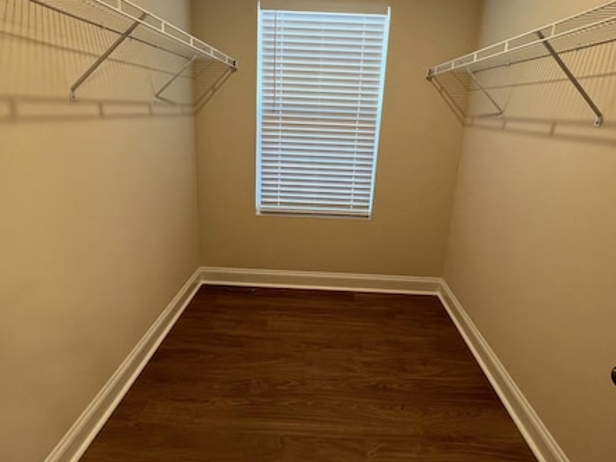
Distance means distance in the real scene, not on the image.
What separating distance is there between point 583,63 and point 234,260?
2473 mm

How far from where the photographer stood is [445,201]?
2.66m

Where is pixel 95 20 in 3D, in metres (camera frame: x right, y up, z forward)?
(-0.83, 0.83, 1.36)

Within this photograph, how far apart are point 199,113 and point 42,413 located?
1.88m

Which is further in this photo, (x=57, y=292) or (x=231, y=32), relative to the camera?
(x=231, y=32)

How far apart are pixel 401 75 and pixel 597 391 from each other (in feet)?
6.59

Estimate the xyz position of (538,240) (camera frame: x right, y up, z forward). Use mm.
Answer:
(1045, -32, 1589)

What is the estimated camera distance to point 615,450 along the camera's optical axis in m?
1.21

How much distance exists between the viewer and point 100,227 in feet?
5.14

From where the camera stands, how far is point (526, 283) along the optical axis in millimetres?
1695

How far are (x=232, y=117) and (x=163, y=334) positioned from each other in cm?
150

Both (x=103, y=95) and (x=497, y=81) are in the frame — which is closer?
(x=103, y=95)

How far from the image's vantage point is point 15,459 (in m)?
1.28

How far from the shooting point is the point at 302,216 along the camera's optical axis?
9.14ft

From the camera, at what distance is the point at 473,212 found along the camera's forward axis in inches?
90.2

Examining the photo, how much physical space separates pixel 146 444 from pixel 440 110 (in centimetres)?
252

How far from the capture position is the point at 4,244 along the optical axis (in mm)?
1109

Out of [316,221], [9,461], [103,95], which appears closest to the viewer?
[9,461]

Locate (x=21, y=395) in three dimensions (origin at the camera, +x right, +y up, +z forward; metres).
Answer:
(-0.93, -0.52, 1.26)

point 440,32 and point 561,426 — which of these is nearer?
point 561,426

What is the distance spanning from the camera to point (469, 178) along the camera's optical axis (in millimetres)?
2365

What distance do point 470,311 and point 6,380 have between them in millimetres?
2282

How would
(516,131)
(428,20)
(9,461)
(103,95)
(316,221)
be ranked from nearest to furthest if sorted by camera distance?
(9,461), (103,95), (516,131), (428,20), (316,221)
